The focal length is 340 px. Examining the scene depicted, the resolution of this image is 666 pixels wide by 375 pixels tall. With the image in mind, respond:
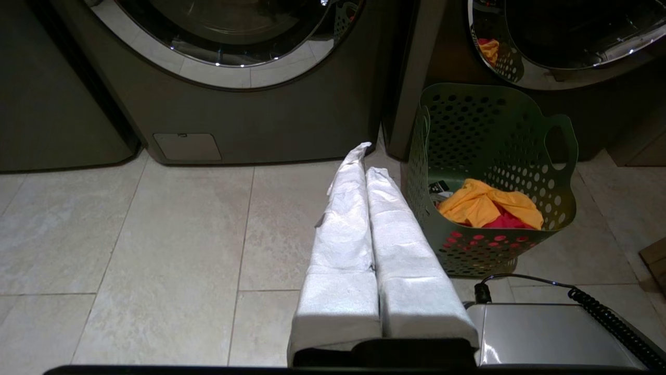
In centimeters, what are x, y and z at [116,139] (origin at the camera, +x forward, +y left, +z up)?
(88.7, 57.1, 13.2)

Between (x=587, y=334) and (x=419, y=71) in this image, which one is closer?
(x=587, y=334)

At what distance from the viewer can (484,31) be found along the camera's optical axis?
2.169ft

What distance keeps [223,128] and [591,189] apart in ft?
3.410

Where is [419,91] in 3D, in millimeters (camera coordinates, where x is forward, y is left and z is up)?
(810, -209, 237)

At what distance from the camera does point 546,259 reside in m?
0.841

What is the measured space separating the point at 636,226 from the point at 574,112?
1.205ft

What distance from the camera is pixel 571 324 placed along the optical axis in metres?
0.528

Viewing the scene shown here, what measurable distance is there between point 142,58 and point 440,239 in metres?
0.688

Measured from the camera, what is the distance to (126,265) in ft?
2.637

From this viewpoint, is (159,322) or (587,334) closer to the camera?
(587,334)

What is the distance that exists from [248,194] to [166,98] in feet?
1.024

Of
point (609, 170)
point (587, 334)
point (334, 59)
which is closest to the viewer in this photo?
point (587, 334)

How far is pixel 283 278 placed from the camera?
2.616 ft

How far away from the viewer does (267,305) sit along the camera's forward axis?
0.760m

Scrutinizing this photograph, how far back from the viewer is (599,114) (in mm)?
849

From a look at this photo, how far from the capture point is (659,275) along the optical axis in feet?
2.616

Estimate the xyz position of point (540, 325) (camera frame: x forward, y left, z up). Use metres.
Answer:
(0.528, -0.330, -0.215)

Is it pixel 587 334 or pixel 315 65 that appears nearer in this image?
pixel 587 334

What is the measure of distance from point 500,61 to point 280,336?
755mm

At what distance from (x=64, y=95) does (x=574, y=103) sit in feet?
3.924

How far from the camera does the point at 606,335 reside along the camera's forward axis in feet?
1.707

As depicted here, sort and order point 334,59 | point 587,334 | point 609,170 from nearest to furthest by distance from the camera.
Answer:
1. point 587,334
2. point 334,59
3. point 609,170
